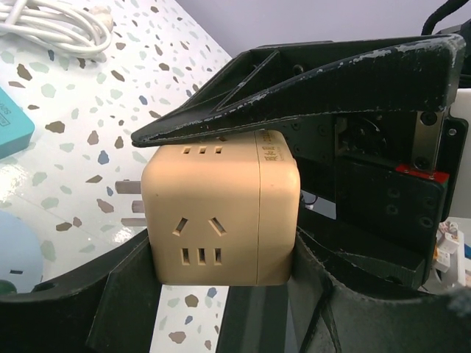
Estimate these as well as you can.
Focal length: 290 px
**After img = np.fliplr(img), which side of the teal power strip is the plug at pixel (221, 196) on, left or right? Return JSON.**
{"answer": "left"}

**Which one, the teal power strip or the plug, is not the rightmost of the two? Return JSON.**
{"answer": "the teal power strip"}

**Sorting items by how far they are from the camera, closest first, does the plug come after the teal power strip? Return JSON.**
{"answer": "no"}

**Suppose the teal power strip and the plug were aligned directly in front of the lens, one behind the other. Which would be hidden, the teal power strip or the plug? Return JSON.**
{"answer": "the teal power strip"}

